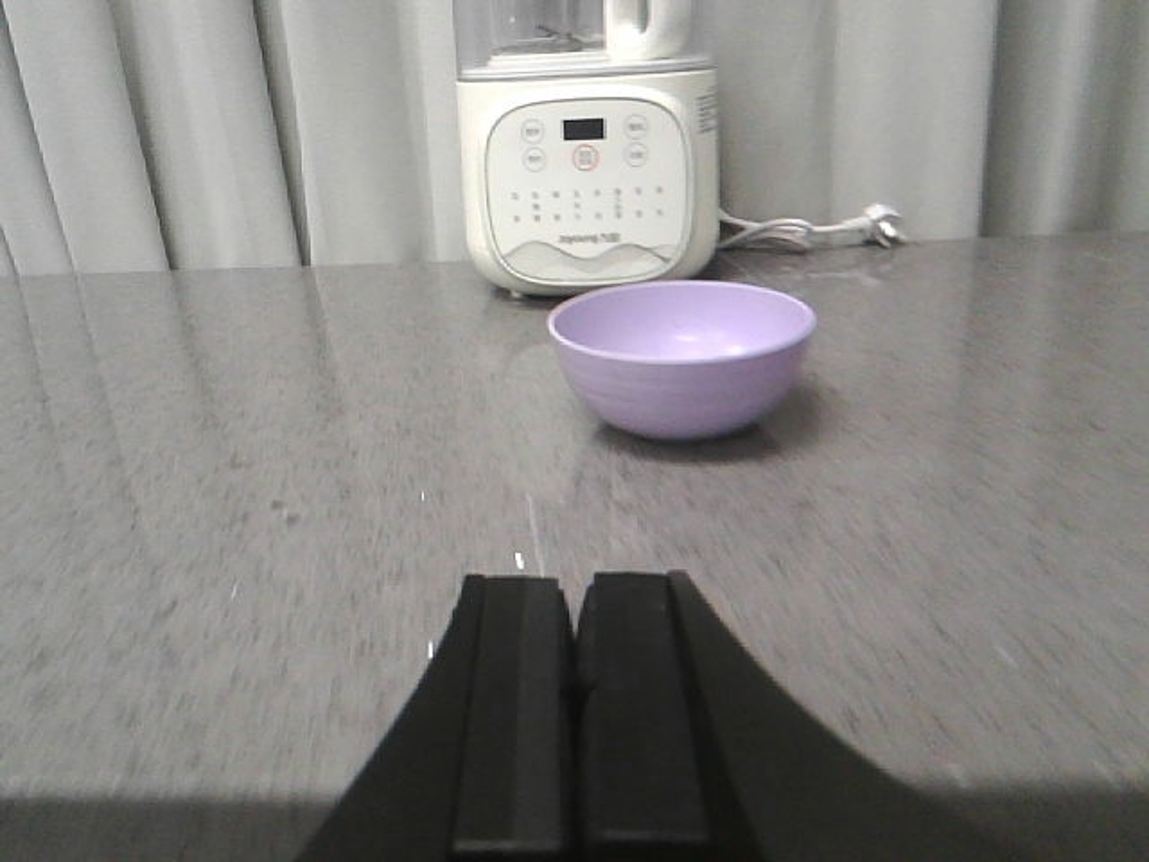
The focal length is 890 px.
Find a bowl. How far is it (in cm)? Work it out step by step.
Location: (688, 381)
Opposite edges: (559, 360), (799, 360)
Span in the image = 799 − 559 = 240 px
Real span ≈ 11.4 cm
Distance = focal length × real span / span in the image = 890 × 11.4 / 240 = 42.3 cm
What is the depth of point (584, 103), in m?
0.618
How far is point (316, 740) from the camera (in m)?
0.272
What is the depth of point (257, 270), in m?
0.857
